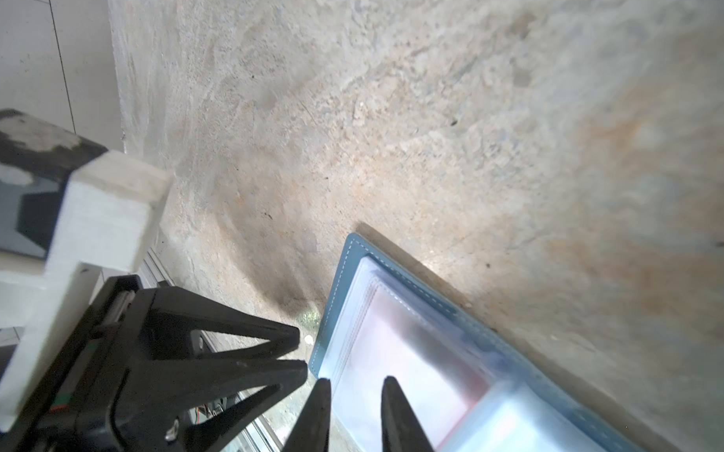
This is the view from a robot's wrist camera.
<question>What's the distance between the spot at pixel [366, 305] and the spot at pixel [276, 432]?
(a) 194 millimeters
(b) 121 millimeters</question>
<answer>a</answer>
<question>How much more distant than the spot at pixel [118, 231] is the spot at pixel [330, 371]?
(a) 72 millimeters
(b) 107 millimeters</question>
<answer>a</answer>
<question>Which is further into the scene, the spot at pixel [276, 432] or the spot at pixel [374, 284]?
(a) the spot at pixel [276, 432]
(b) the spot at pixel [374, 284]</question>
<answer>a</answer>
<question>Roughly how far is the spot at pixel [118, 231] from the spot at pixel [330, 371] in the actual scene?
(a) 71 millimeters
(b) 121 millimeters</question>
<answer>b</answer>
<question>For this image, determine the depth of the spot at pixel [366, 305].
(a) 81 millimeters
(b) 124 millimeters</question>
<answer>b</answer>
